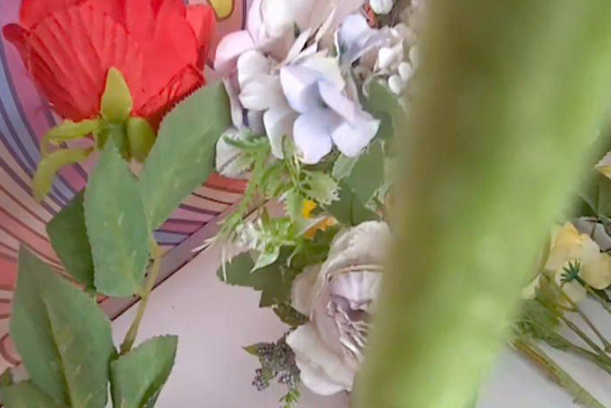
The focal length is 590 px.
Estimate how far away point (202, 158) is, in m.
0.223
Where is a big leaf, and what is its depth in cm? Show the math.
Position in the image: (119, 239)
Edge pixels: (108, 150), (126, 295)
Apparent span = √((126 - 108)² + (295 - 150)²) = 146 px
Real span ≈ 4.9 cm
Distance = focal length · real span / apparent span = 590 · 4.9 / 146 = 19.8 cm
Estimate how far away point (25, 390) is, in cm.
23.2
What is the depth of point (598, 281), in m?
0.489
